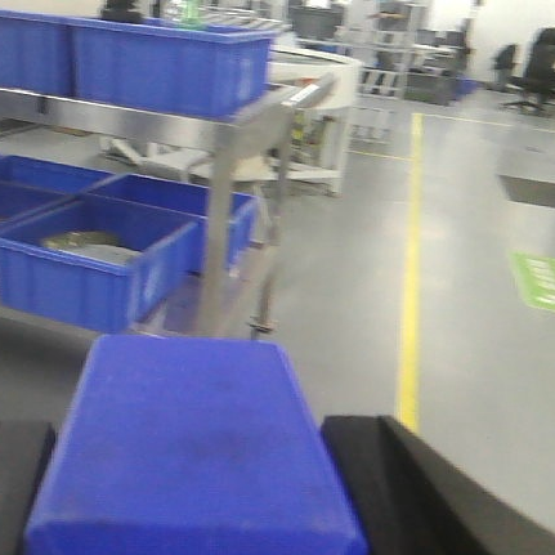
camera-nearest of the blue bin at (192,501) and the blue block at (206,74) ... The blue bin
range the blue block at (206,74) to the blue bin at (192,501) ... 44 in
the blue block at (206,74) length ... 15 in
